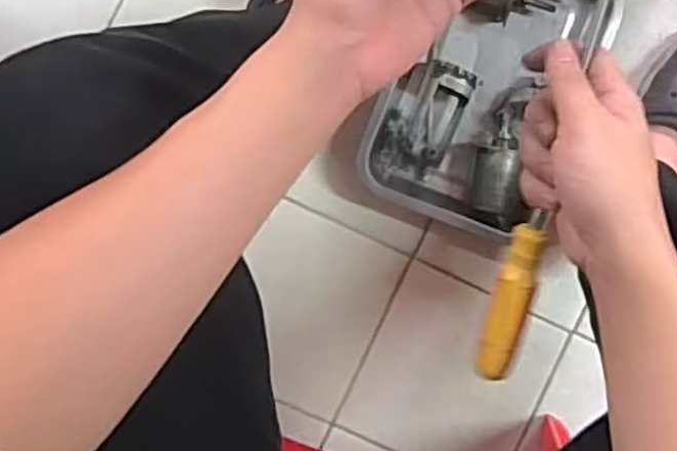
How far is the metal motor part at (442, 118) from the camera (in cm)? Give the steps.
Edges: (455, 63), (431, 166)
Actual size ≈ 11.2 cm
Size in the image = sqrt((455 - 431)^2 + (166 - 63)^2) = 106 px
Focal length ≈ 790 px
Distance from the camera = focal length * actual size / size in the image = 790 * 11.2 / 106 = 83.5 cm
